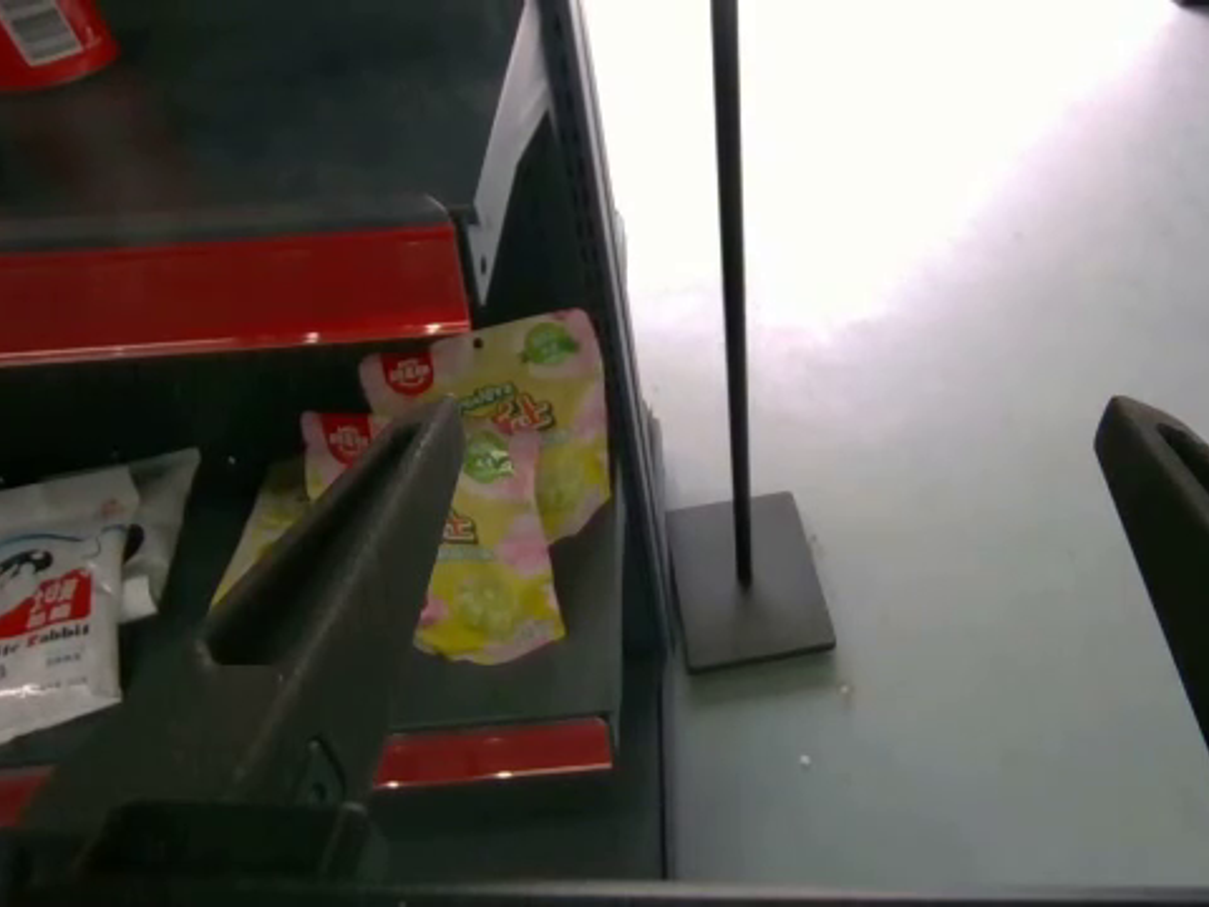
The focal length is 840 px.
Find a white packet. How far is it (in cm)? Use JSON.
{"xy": [28, 666], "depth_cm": 63.3}
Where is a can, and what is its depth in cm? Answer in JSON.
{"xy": [28, 46], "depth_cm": 39.3}
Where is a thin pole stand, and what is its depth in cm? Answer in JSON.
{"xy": [751, 600], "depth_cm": 121.0}
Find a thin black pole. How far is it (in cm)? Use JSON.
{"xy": [734, 401], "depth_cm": 98.9}
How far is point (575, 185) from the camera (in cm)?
61.9
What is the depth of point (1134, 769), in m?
1.122
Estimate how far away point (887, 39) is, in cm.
237.2
